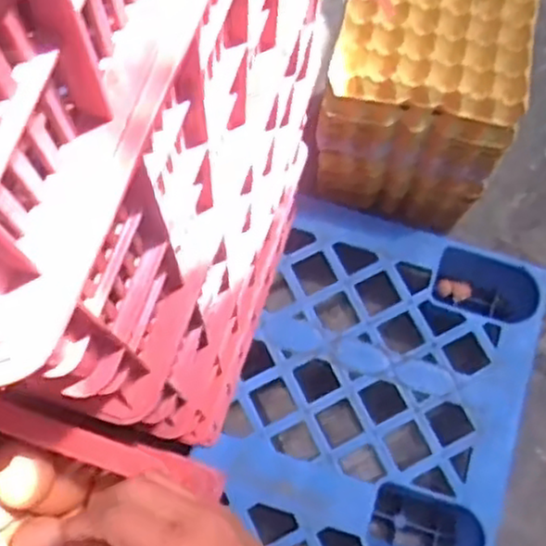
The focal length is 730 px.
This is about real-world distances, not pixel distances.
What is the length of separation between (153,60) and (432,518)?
118.3 centimetres

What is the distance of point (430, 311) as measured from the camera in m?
1.31

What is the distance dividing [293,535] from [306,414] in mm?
194

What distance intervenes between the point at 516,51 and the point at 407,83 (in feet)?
0.60

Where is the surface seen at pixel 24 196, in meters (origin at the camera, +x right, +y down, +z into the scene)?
(-0.085, -0.026, 0.252)

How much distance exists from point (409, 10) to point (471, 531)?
34.02 inches

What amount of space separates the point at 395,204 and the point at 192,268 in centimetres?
98.5

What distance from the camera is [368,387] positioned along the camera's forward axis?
127.6cm

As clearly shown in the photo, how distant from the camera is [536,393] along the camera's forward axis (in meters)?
1.43

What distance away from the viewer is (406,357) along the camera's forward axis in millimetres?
1287

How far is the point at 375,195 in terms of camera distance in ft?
4.72

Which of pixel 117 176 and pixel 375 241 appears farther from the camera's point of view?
pixel 375 241

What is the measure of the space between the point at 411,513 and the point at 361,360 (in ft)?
0.94

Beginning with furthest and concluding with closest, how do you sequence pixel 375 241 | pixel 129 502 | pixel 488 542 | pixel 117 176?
pixel 375 241 → pixel 488 542 → pixel 129 502 → pixel 117 176

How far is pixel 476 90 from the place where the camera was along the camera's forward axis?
41.87 inches

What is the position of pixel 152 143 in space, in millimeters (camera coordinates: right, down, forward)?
(-59, -63, 356)

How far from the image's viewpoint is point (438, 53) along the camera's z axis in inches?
42.93

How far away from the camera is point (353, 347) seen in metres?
1.30

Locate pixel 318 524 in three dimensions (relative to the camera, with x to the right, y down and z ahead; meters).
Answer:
(0.074, 0.408, 1.202)

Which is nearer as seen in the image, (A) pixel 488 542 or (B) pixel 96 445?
(B) pixel 96 445

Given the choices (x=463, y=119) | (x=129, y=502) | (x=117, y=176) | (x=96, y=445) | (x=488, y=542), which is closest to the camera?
(x=117, y=176)

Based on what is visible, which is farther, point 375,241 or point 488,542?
point 375,241

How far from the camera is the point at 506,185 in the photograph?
5.409 feet
